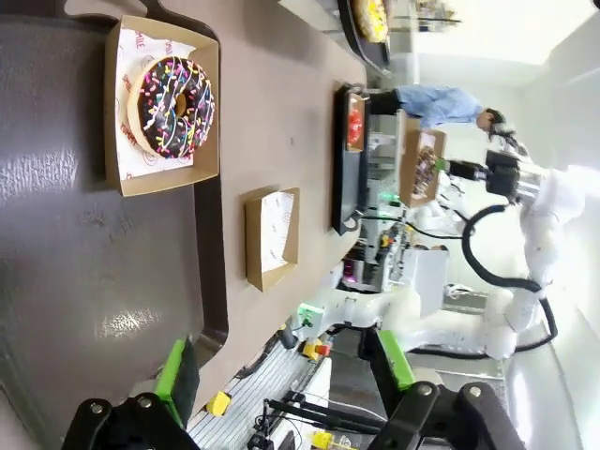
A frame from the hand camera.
**Question:** What depth does the camera see the purple donut seen at (171, 105) at?
**Answer:** ~256 millimeters

**Question:** Checking: how far is the surface at (197, 321) from my camera right now?
**Answer:** ~402 millimeters

**Question:** Which has the lower depth value, the surface at (77, 236) or the surface at (299, 142)?
**Answer:** the surface at (77, 236)

**Question:** Camera-to-surface at (383, 248) range?
**Answer:** ~2818 millimeters

**Question:** Compute the depth of the surface at (308, 335) in camera coordinates.
**Answer:** ~1154 millimeters

**Question:** Distance from camera: which is greater, the surface at (468, 58) or the surface at (333, 55)?
**Answer:** the surface at (468, 58)

